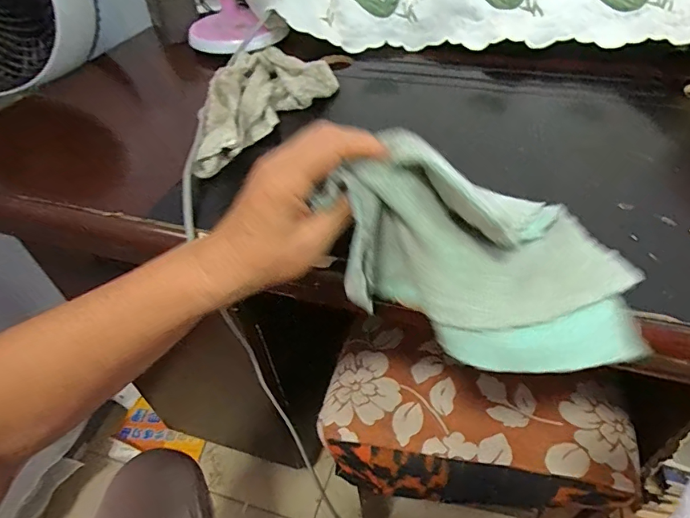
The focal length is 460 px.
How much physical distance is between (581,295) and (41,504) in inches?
38.82

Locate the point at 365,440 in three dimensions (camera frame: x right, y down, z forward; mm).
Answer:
(25, 213, 538)

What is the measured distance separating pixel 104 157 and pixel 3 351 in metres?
0.415

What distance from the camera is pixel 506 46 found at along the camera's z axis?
57.5 centimetres

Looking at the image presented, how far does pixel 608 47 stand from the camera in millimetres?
533

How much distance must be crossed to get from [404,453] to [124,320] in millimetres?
361

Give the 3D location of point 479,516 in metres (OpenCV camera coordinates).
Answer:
(0.253, 0.480, 0.844)

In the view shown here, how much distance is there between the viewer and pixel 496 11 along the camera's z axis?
56.7 cm

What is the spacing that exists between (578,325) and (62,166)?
2.253 feet

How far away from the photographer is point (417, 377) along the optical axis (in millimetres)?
588

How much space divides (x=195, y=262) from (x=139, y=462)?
0.379 m

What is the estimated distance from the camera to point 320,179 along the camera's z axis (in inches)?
11.15

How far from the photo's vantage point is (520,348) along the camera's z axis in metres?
0.284

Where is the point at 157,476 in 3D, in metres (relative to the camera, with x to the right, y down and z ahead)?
(-0.222, 0.258, 0.559)

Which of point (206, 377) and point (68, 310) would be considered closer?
point (68, 310)

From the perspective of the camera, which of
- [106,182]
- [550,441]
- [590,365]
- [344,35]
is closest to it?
[590,365]

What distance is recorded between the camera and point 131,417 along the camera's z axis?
1094 mm

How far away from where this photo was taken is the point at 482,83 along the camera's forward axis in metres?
0.610

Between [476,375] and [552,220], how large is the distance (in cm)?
29.5

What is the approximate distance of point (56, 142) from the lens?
624 millimetres

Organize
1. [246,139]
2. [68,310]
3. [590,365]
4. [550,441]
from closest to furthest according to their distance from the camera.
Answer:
[590,365] < [68,310] < [246,139] < [550,441]

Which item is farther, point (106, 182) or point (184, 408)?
point (184, 408)

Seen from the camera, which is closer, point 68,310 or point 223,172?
point 68,310
